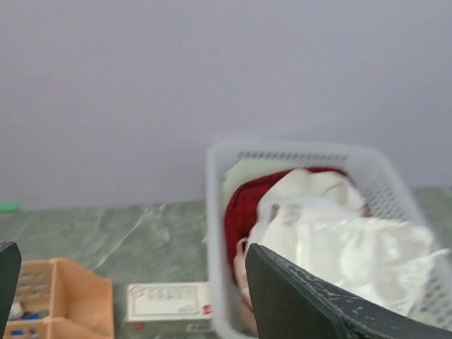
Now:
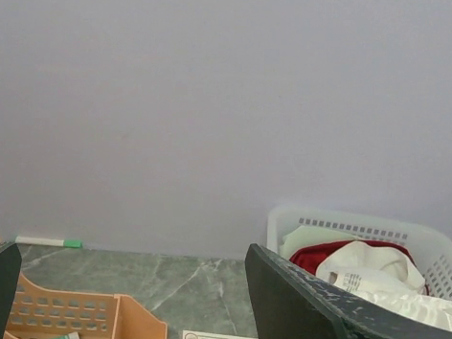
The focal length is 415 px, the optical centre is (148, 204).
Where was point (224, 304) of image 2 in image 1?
[171, 249]
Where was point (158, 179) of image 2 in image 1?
[86, 128]
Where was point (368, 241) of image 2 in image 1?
[308, 168]
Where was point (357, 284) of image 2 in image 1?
[299, 215]
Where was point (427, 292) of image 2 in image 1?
[366, 212]
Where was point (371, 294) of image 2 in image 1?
[312, 223]
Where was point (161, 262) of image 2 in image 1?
[103, 215]
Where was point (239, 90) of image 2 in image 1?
[159, 19]
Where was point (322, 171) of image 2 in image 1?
[257, 101]
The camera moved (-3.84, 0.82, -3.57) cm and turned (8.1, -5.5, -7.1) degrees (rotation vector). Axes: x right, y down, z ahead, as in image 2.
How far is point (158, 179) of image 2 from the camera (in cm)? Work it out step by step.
Same point in image 1: (86, 128)
Lens distortion: small
With the camera's turn undone = (86, 128) rotated by (-8.1, 5.5, 7.1) degrees = (133, 183)
Parallax in x = 133 − 158 = -25 px
Pixels from centre = 133 − 148 = -15 px
Depth = (focal length × move right − pixels from centre × move ahead) / parallax = (415 × (-3.84) − (-15) × (-3.57)) / (-25) = (-1593.6 − 53.55) / (-25) = -1647.15 / (-25) = 65.9 cm
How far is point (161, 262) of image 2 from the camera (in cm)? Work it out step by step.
Same point in image 1: (103, 215)
Lens distortion: small
With the camera's turn undone = (103, 215) rotated by (-8.1, 5.5, 7.1) degrees = (138, 271)
Parallax in x = 138 − 161 = -23 px
Pixels from centre = 138 − 148 = -10 px
Depth = (focal length × move right − pixels from centre × move ahead) / parallax = (415 × (-3.84) − (-10) × (-3.57)) / (-23) = (-1593.6 − 35.7) / (-23) = -1629.3 / (-23) = 70.8 cm
